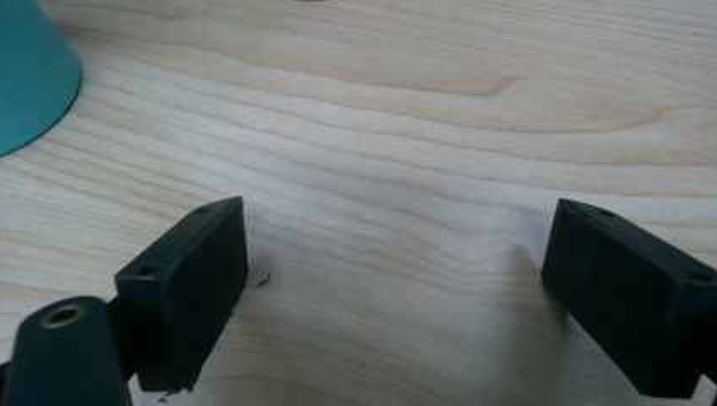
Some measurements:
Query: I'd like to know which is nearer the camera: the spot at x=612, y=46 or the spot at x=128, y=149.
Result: The spot at x=128, y=149.
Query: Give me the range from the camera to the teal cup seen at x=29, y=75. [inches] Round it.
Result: 5 inches.
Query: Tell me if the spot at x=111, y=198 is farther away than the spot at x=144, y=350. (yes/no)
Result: Yes.
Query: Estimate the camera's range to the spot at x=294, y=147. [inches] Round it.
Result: 5 inches.
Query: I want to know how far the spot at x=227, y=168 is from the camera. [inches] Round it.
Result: 5 inches.
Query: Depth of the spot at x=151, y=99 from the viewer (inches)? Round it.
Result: 5 inches.
